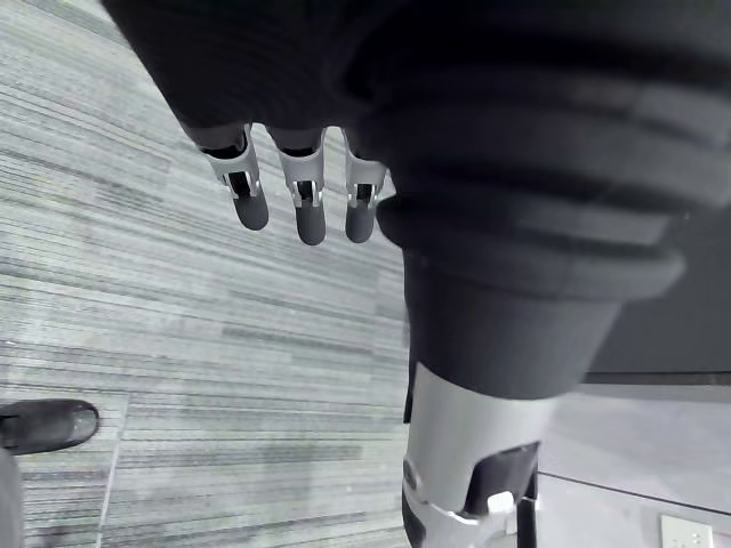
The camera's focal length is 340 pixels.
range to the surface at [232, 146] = 11 centimetres
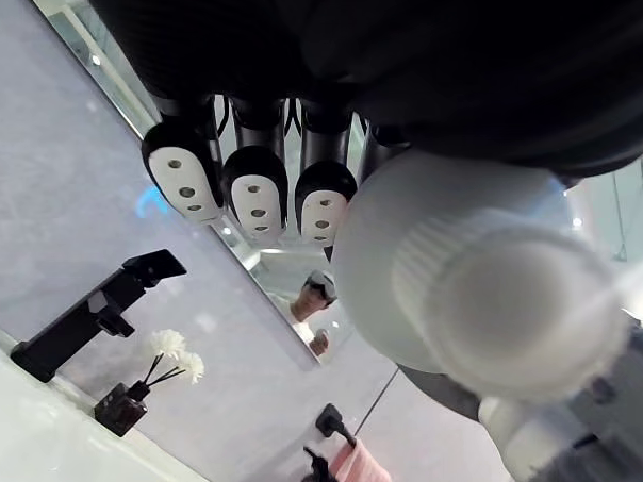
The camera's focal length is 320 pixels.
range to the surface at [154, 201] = 47 centimetres
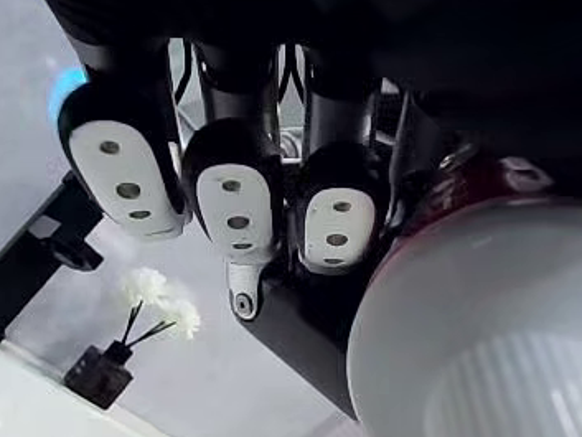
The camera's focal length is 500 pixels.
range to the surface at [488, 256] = 7 centimetres
